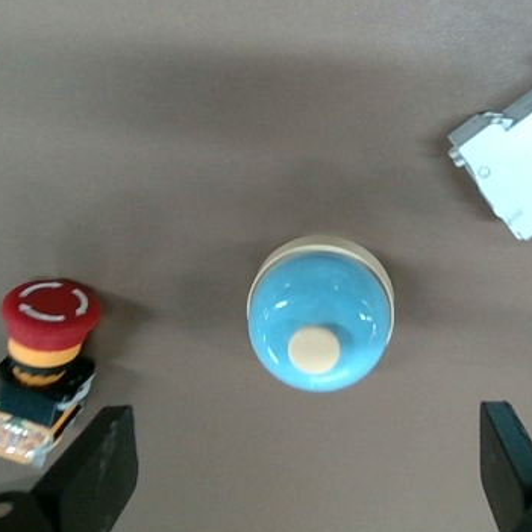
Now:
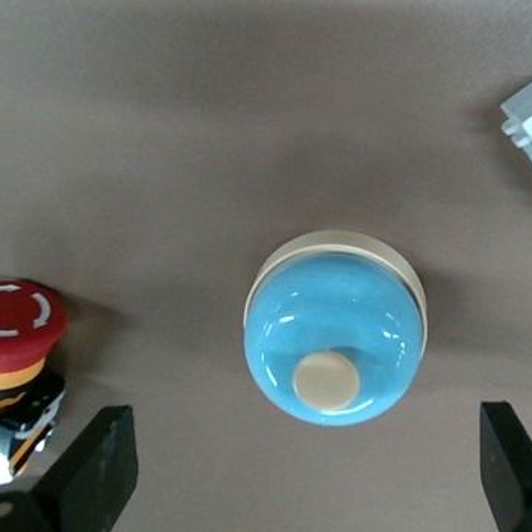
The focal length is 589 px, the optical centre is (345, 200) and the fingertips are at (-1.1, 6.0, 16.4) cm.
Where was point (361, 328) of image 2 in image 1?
[341, 310]
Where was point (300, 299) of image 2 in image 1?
[292, 288]
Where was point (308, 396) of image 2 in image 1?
[300, 365]
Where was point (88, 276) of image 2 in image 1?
[118, 276]
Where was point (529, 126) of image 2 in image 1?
[463, 151]
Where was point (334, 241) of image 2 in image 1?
[319, 243]
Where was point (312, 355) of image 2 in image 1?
[303, 332]
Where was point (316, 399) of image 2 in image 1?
[306, 365]
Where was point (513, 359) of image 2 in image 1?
[464, 334]
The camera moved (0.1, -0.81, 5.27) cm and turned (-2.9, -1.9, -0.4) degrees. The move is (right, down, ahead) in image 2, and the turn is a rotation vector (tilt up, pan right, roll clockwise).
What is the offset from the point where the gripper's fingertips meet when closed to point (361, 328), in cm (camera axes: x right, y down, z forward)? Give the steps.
Match in image 1: (341, 310)
Lens distortion: small
Corrected for the turn = (341, 310) rotated by (2.9, 1.9, 0.4) degrees = (360, 279)
Disparity in y = 279 - 328 = -49 px
Pixels from centre = 279 - 200 = 79 px
Depth = (focal length × move down - pixels from centre × move ahead) / disparity = (589 × (-0.81) - 79 × 5.27) / (-49) = (-477.09 - 416.33) / (-49) = -893.42 / (-49) = 18.2 cm
Right of the camera = (x - centre x) × depth / focal length = (361 - 345) × 18.2 / 589 = 0.5 cm
Down from the camera = (y - centre y) × depth / focal length = (328 - 200) × 18.2 / 589 = 4.0 cm
From the fingertips = (right, down, depth) - fingertips = (0.5, 4.0, 18.2) - (-1.1, 6.0, 16.4) = (1.6, -2.0, 1.8) cm
Between the fingers? no
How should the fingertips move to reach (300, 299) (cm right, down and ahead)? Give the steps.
Match in image 1: (292, 288)
Lens distortion: small
Corrected for the turn = (292, 288) rotated by (2.9, 1.9, 0.4) degrees = (311, 257)
Disparity in y = 257 - 299 = -42 px
Pixels from centre = 257 - 200 = 57 px
Depth = (focal length × move down - pixels from centre × move ahead) / disparity = (589 × (-0.81) - 57 × 5.27) / (-42) = (-477.09 - 300.39) / (-42) = -777.48 / (-42) = 18.5 cm
Right of the camera = (x - centre x) × depth / focal length = (300 - 345) × 18.5 / 589 = -1.4 cm
Down from the camera = (y - centre y) × depth / focal length = (299 - 200) × 18.5 / 589 = 3.1 cm
From the fingertips = (right, down, depth) - fingertips = (-1.4, 3.1, 18.5) - (-1.1, 6.0, 16.4) = (-0.3, -2.9, 2.1) cm
Between the fingers? no
